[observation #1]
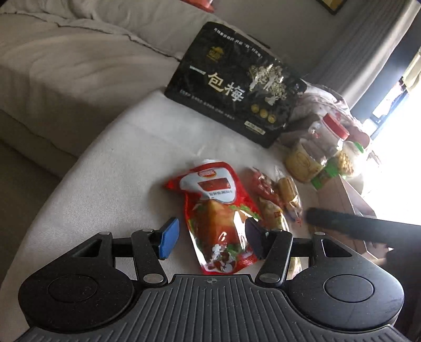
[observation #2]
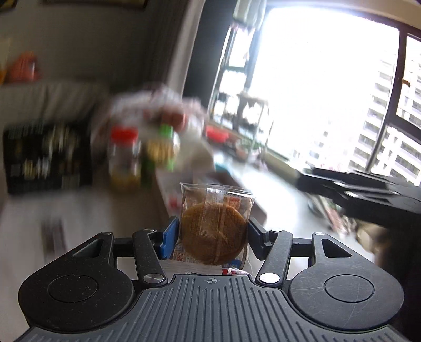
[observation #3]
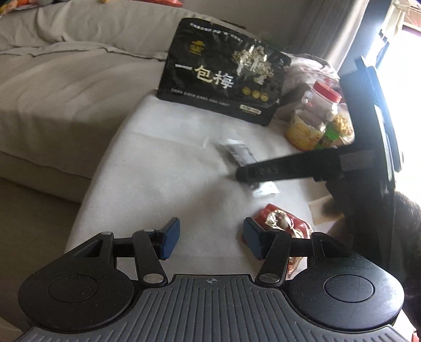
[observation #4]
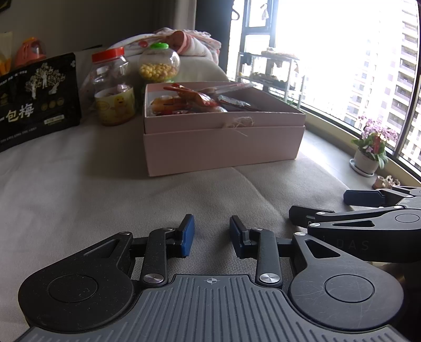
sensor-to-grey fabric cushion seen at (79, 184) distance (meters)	0.192
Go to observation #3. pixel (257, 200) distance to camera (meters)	0.235
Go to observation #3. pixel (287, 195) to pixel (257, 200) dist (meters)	0.059
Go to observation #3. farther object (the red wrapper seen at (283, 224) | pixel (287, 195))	pixel (287, 195)
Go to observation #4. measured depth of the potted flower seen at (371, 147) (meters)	1.234
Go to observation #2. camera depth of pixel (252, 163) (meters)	2.474
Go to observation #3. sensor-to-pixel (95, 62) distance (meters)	0.526
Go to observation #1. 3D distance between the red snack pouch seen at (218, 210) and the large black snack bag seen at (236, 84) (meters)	0.245
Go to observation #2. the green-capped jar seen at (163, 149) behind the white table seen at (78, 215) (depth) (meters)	0.133
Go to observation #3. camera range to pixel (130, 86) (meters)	0.479
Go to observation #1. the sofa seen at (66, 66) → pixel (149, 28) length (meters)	0.547
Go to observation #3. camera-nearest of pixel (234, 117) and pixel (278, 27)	pixel (234, 117)
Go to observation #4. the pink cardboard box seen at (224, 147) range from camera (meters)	0.214
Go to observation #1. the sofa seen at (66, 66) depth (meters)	0.359
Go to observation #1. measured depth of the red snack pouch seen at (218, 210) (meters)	0.187
